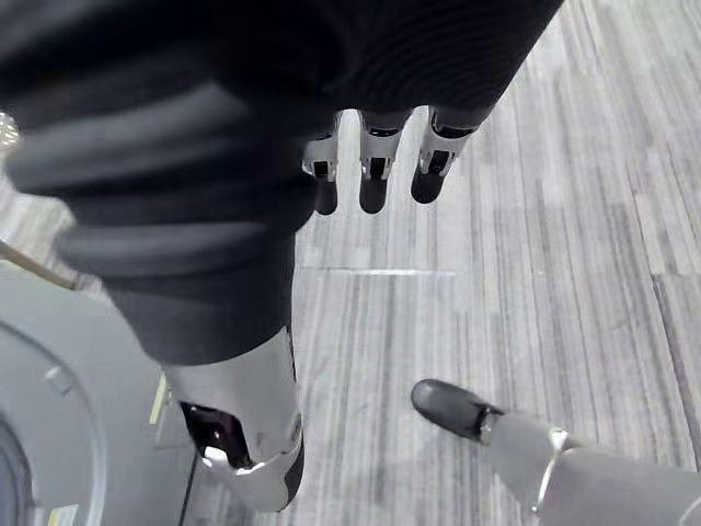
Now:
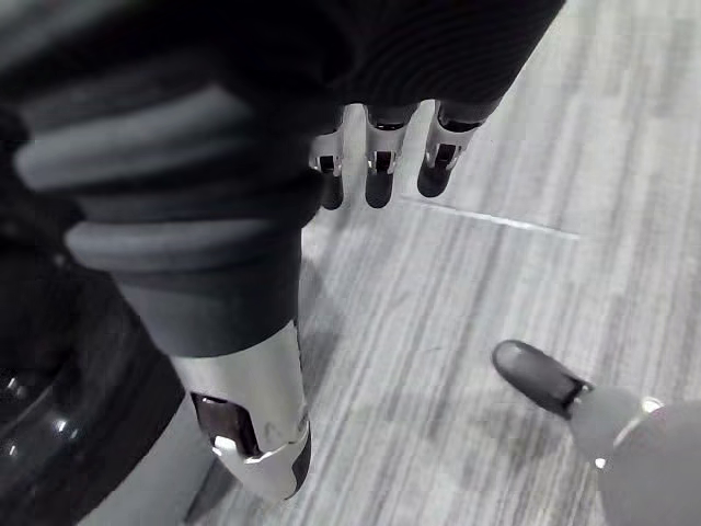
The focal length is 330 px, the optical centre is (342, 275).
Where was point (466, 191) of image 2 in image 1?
[356, 252]
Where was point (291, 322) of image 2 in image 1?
on the gripper
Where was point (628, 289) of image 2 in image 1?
[500, 308]
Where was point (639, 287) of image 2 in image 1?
[509, 304]
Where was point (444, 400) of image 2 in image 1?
[382, 456]
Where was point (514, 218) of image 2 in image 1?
[399, 268]
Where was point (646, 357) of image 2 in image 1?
[532, 362]
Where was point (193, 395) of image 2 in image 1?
on the gripper
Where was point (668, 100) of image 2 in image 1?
[489, 149]
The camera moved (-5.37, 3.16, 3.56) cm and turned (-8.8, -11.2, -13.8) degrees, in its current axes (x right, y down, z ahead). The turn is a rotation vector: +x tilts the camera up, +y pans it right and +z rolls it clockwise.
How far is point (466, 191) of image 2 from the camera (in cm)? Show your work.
Same point in image 1: (356, 252)
Lens distortion: small
Corrected for the turn = (356, 252) rotated by (8.8, 11.2, 13.8) degrees = (434, 211)
Parallax in x = 434 - 466 = -32 px
Pixels from centre = 434 - 342 = 92 px
Depth = (focal length * move right - pixels from centre * move ahead) / parallax = (330 * (-5.37) - 92 * 3.56) / (-32) = (-1772.1 - 327.52) / (-32) = -2099.62 / (-32) = 65.6 cm
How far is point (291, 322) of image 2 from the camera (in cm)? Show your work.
Same point in image 1: it moves with the camera, so can't triangulate
Estimated depth ≈ 6.1 cm
